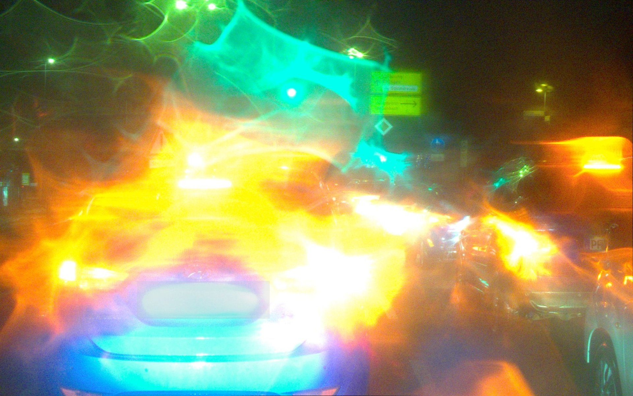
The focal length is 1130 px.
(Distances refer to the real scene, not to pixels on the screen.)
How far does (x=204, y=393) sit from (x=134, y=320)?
20.0 inches

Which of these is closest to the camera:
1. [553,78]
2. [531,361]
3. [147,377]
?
[147,377]

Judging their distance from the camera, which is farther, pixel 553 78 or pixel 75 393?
pixel 553 78

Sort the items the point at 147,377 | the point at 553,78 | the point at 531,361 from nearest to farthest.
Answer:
1. the point at 147,377
2. the point at 531,361
3. the point at 553,78

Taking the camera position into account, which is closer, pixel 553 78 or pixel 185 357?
pixel 185 357

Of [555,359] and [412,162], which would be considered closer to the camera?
[555,359]

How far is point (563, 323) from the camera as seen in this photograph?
9.72 metres

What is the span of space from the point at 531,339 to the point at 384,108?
132 ft

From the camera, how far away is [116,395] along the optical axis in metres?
5.63

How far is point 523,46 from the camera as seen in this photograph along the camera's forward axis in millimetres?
49000

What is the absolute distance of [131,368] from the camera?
5607 mm

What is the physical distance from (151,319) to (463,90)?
1771 inches

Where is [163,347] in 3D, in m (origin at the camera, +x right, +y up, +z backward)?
(-0.75, -0.76, -5.60)

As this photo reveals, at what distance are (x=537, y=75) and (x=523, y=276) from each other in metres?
40.3

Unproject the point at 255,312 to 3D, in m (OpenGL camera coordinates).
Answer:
(-0.29, -0.58, -5.56)

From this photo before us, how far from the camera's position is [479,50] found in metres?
49.4

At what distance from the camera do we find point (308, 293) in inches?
223

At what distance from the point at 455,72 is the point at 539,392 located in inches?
1661

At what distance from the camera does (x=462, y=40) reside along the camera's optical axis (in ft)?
162

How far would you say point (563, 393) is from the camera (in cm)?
820

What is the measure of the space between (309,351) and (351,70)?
4462cm

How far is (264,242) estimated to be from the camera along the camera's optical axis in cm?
564

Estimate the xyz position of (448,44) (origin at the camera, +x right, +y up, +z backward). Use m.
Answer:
(5.87, 6.50, -49.46)
